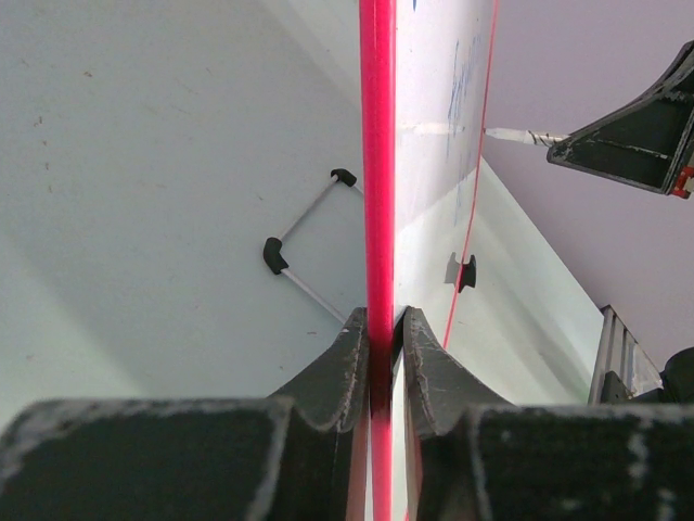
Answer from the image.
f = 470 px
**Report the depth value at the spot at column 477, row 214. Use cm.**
about 59.8 cm

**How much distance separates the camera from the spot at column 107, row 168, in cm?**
about 27.8 cm

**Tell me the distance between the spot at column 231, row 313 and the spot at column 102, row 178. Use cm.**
about 10.3 cm

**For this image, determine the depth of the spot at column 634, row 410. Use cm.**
about 3.2 cm

